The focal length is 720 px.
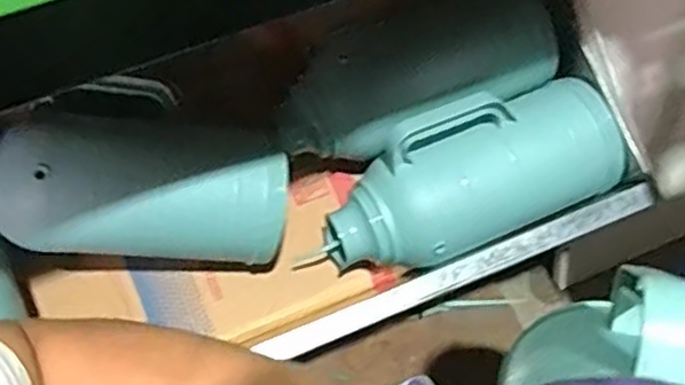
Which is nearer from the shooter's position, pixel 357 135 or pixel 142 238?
pixel 142 238

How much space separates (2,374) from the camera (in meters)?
0.326

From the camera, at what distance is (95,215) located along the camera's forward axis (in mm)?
741

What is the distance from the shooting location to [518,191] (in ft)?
2.826

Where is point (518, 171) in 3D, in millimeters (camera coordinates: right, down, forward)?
(209, -25, 857)

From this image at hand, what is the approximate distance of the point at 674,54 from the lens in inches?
37.87

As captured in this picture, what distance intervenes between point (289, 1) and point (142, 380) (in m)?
0.294

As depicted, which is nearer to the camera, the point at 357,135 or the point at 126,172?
the point at 126,172

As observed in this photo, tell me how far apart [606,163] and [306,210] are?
15.06 inches

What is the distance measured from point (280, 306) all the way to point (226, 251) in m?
0.134

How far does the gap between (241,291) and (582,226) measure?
42.3 centimetres

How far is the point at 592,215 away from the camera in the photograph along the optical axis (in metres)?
0.824

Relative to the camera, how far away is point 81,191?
72.5 cm

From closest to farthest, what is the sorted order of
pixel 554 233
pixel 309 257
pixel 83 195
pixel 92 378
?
pixel 92 378 < pixel 83 195 < pixel 554 233 < pixel 309 257

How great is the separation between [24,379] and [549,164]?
67.3cm

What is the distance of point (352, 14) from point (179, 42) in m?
0.451

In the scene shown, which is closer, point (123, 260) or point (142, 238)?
point (142, 238)

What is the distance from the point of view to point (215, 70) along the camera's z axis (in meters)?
0.961

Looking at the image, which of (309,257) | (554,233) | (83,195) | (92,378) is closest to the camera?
(92,378)

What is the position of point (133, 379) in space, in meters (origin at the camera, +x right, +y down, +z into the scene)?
(-0.103, 0.092, 0.354)

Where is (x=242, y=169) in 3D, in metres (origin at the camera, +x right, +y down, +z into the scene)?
(-0.109, -0.026, 0.784)

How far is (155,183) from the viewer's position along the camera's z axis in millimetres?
743

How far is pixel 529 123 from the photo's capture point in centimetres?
86.0
